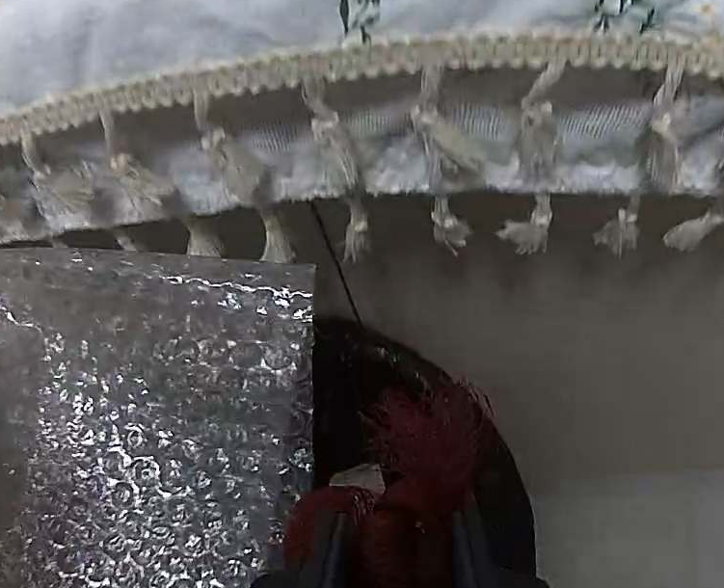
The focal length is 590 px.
The spot at x=672, y=26 sits 12 centimeters from the camera.
The z-distance from the camera to the spot at x=215, y=12 is 14 centimeters.
Measured from the camera, the spot at x=222, y=235 is 22 centimeters away.
Seen from the camera, of the spot at x=82, y=347 and the spot at x=515, y=218 the further one is the spot at x=515, y=218.
The distance between the lens and the spot at x=386, y=308 is 33 centimeters.
The spot at x=147, y=119 lies at roughly 16 centimeters from the camera.
